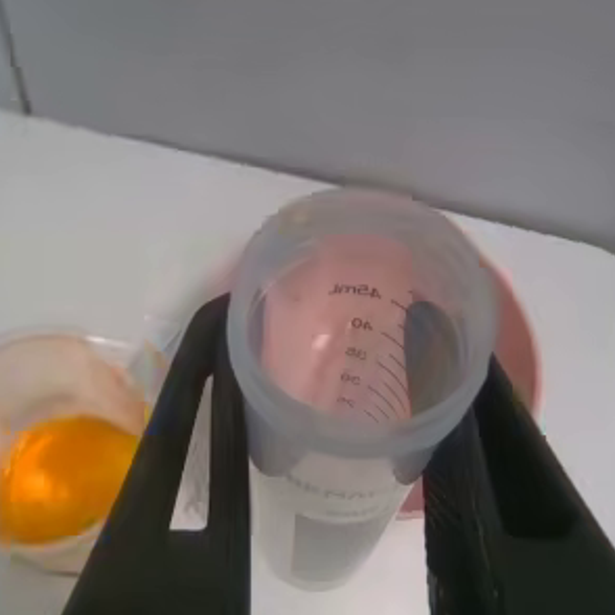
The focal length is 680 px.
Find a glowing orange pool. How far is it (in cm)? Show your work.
Pixel: (61, 480)
Opposite edges: (31, 543), (86, 414)
Size in the image = √((86 - 31)² + (543 - 414)²) = 140 px
Actual size ≈ 6.5 cm
Distance from the camera = focal length · actual size / size in the image = 680 · 6.5 / 140 = 31.6 cm
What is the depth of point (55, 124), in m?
0.41
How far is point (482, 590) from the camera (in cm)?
7.5
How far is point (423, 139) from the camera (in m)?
0.37
